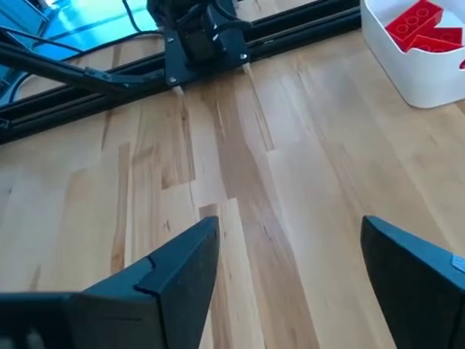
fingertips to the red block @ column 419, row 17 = 41.3cm
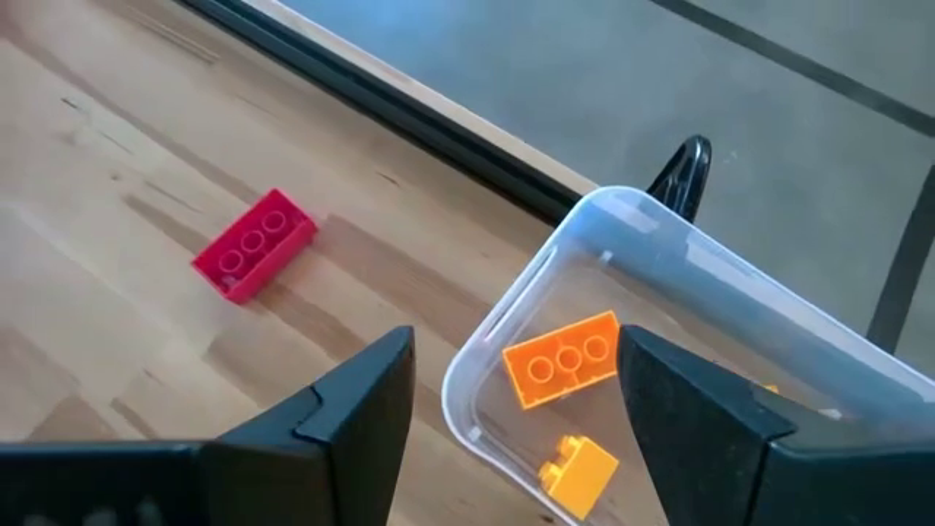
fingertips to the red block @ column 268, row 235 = 22.0cm
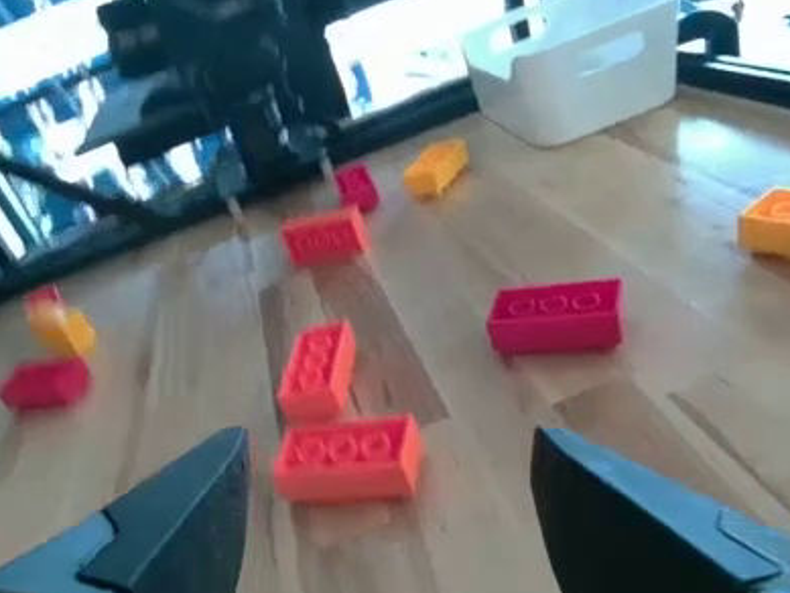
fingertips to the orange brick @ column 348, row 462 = 19.4cm
